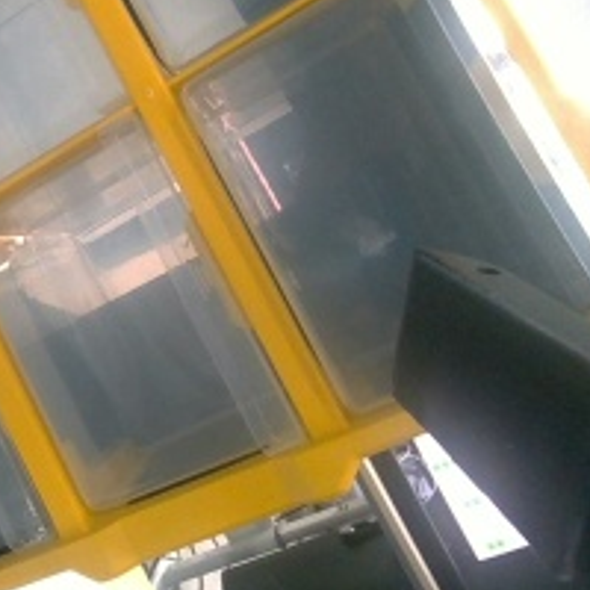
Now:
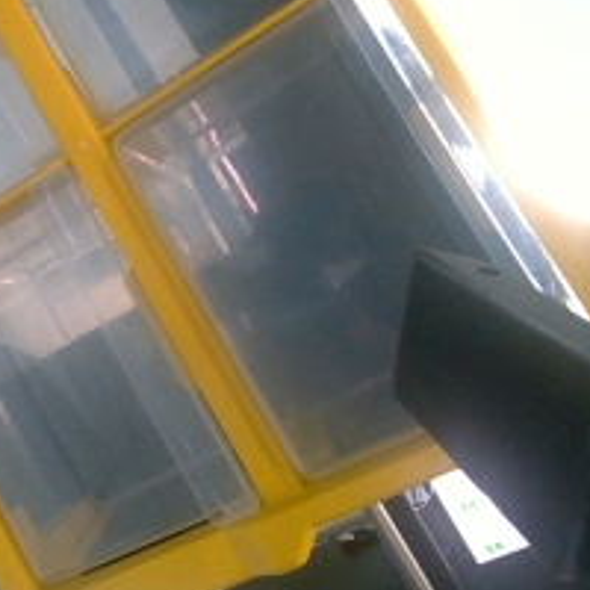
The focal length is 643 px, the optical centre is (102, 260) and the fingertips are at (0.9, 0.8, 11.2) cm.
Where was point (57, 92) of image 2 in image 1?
[127, 42]
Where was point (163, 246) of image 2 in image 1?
[227, 194]
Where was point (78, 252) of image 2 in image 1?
[146, 195]
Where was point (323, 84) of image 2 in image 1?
[389, 40]
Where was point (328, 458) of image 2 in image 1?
[375, 395]
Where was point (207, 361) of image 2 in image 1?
[267, 309]
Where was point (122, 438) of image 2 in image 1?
[178, 380]
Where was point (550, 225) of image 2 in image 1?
out of view
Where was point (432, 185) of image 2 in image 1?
[497, 145]
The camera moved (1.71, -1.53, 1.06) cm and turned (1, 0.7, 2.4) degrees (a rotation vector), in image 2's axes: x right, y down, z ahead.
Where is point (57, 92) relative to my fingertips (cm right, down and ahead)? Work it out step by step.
Match in image 1: (127, 42)
Lens distortion: small
Corrected for the turn = (127, 42) rotated by (-1, -0.7, -2.4) degrees = (110, 54)
Parallax in x = 110 - 57 = 53 px
Pixels from centre = 110 - 102 = 8 px
Depth = (focal length * move right - pixels from centre * move ahead) / parallax = (643 * 1.71 - 8 * 1.06) / 53 = (1099.53 - 8.48) / 53 = 1091.05 / 53 = 20.6 cm
Right of the camera = (x - centre x) * depth / focal length = (57 - 102) * 20.6 / 643 = -1.4 cm
Down from the camera = (y - centre y) * depth / focal length = (92 - 260) * 20.6 / 643 = -5.4 cm
From the fingertips = (right, down, depth) - fingertips = (-1.4, -5.4, 20.6) - (0.9, 0.8, 11.2) = (-2.3, -6.2, 9.4) cm
Would the fingertips close on that exact spot? no
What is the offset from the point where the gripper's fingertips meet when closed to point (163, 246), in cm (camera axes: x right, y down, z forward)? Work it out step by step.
Match in image 1: (227, 194)
Lens distortion: small
Corrected for the turn = (227, 194) rotated by (-1, -0.7, -2.4) degrees = (216, 200)
Parallax in x = 216 - 163 = 53 px
Pixels from centre = 216 - 102 = 114 px
Depth = (focal length * move right - pixels from centre * move ahead) / parallax = (643 * 1.71 - 114 * 1.06) / 53 = (1099.53 - 120.84) / 53 = 978.69 / 53 = 18.5 cm
Right of the camera = (x - centre x) * depth / focal length = (163 - 102) * 18.5 / 643 = 1.8 cm
Down from the camera = (y - centre y) * depth / focal length = (246 - 260) * 18.5 / 643 = -0.4 cm
From the fingertips = (right, down, depth) - fingertips = (1.8, -0.4, 18.5) - (0.9, 0.8, 11.2) = (0.9, -1.2, 7.3) cm
Would the fingertips close on that exact spot? no
